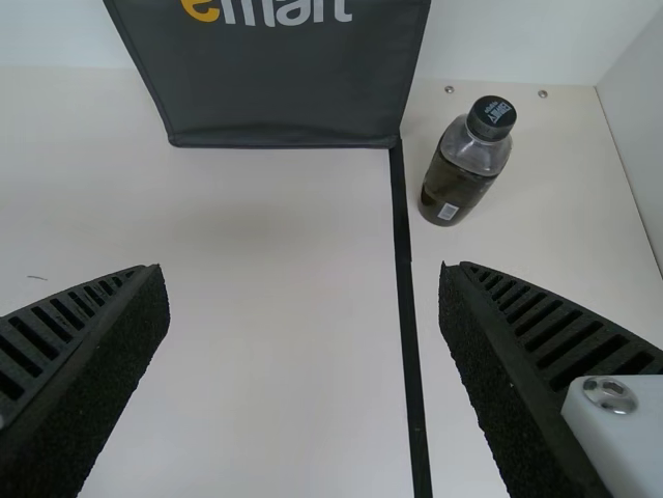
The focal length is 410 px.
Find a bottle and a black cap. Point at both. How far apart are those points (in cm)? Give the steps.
Bottle: pixel (472, 150), depth ≈ 37.8 cm
Black cap: pixel (491, 118), depth ≈ 35.4 cm
Offset in the image plane ≈ 2.4 cm
Depth offset = 37.8 − 35.4 = 2.4 cm
Distance = √(offset in the image plane² + depth offset²) = √(2.4² + 2.4²) = 3.4 cm
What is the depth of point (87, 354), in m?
0.077
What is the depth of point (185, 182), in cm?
50.4
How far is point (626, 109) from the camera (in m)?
0.548
